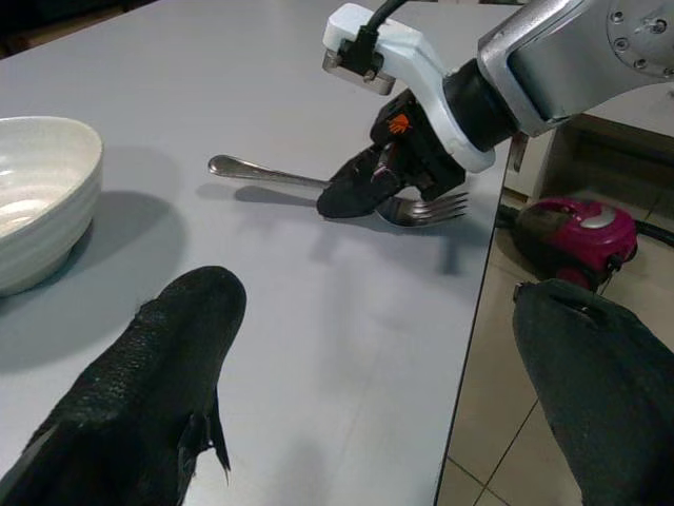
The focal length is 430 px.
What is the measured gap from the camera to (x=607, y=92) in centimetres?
18.3

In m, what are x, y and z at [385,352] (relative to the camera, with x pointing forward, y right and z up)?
(0.216, 0.023, -0.049)

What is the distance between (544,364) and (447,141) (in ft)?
0.498

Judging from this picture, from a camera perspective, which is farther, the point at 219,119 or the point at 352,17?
the point at 219,119

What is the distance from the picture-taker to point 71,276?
267 mm

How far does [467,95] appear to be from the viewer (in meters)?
0.209

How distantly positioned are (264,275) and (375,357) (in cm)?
8.6

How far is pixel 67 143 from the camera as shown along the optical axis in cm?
28.5

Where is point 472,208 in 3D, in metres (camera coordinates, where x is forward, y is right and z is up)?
(0.288, 0.089, 0.031)

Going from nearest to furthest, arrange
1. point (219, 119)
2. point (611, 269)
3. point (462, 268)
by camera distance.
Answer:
point (462, 268)
point (219, 119)
point (611, 269)

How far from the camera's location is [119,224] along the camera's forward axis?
30.2cm

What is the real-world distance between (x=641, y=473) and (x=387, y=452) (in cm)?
13.2

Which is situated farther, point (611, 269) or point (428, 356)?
point (611, 269)

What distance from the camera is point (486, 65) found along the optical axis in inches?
7.80

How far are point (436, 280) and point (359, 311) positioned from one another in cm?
4.9

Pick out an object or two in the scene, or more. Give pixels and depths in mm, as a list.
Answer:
- metal fork [263, 173]: 316 mm

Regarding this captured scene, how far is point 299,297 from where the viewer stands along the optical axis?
24.5 cm

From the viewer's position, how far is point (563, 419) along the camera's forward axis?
0.081m
